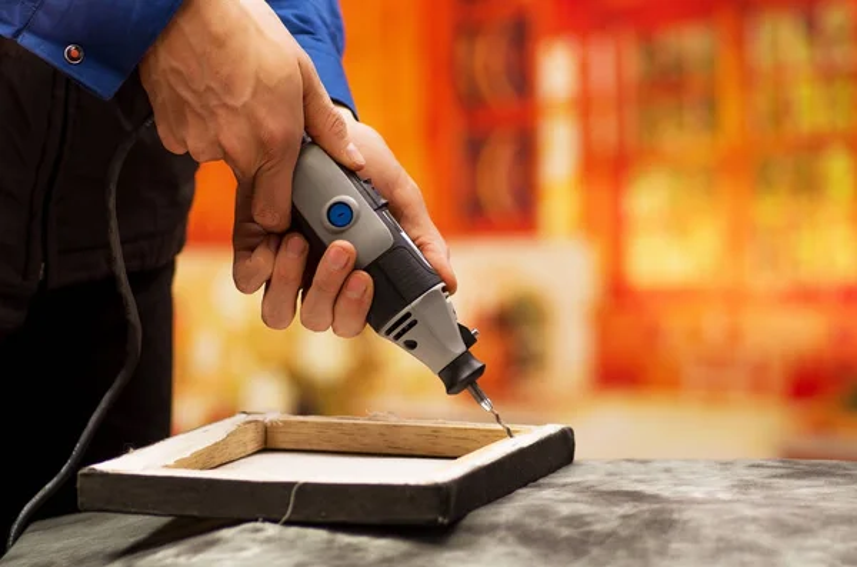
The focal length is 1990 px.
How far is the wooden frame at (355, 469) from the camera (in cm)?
106.3
